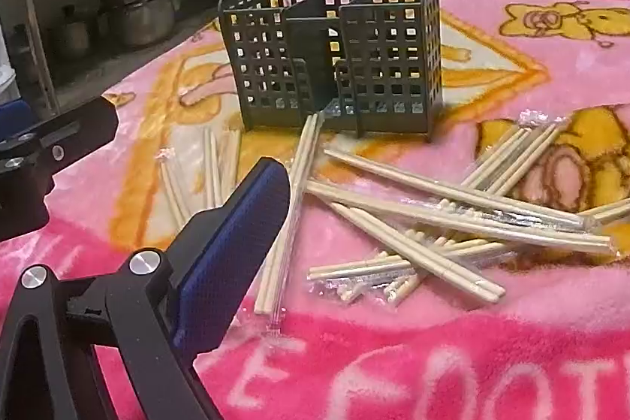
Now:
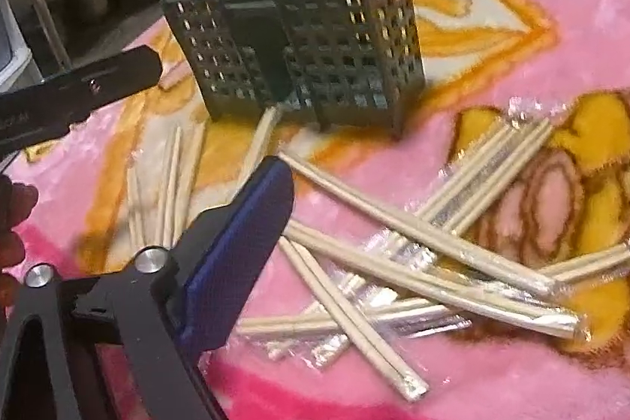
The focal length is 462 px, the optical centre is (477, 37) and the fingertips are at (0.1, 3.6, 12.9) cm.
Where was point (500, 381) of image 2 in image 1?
[560, 284]
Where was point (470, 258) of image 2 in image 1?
[516, 209]
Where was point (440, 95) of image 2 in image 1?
[458, 112]
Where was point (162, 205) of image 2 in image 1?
[205, 190]
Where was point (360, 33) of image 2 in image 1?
[410, 46]
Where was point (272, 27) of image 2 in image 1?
[327, 41]
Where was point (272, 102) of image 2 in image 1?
[314, 110]
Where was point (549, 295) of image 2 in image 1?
[584, 227]
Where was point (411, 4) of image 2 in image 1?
[438, 36]
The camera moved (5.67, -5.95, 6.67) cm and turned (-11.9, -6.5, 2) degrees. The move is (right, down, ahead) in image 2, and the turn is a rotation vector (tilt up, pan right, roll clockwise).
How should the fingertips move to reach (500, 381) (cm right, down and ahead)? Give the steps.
Same point in image 1: (560, 284)
Lens distortion: too large to triangulate
Depth by eye ≈ 14.3 cm
Right of the camera ≈ 0.9 cm
Down from the camera ≈ 13.4 cm
Offset = (right, down, depth) - fingertips = (0.9, 13.4, 14.3) - (0.1, 3.6, 12.9) = (0.8, 9.8, 1.4) cm
Would the fingertips close on that exact spot? no
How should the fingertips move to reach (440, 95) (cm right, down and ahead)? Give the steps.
Same point in image 1: (458, 112)
Lens distortion: small
With the camera's turn undone = (458, 112) rotated by (11.9, 6.5, -2) degrees = (512, 15)
Shift in y = 15 - 95 = -80 px
Pixels from centre = 15 - 37 = -22 px
Depth = (focal length · move down - pixels from centre · move ahead) / shift = (462 · (-5.95) - (-22) · 6.67) / (-80) = (-2748.9 - (-146.74)) / (-80) = -2602.16 / (-80) = 32.5 cm
Right of the camera = (x - centre x) · depth / focal length = (440 - 477) · 32.5 / 462 = -2.6 cm
Down from the camera = (y - centre y) · depth / focal length = (95 - 37) · 32.5 / 462 = 4.1 cm
Offset = (right, down, depth) - fingertips = (-2.6, 4.1, 32.5) - (0.1, 3.6, 12.9) = (-2.7, 0.5, 19.6) cm
Would the fingertips close on that exact spot? no
